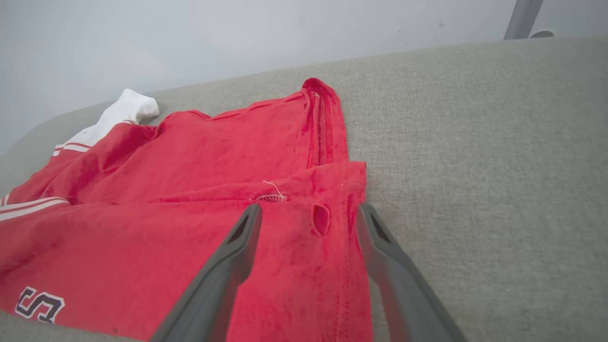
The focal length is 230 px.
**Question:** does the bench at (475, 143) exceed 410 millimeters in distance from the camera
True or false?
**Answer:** false

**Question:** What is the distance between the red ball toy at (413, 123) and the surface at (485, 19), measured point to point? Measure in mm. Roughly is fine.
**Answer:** not in the image

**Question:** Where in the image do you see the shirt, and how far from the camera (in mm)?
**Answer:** (189, 189), 199 millimeters

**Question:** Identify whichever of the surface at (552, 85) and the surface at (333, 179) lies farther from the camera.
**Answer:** the surface at (552, 85)

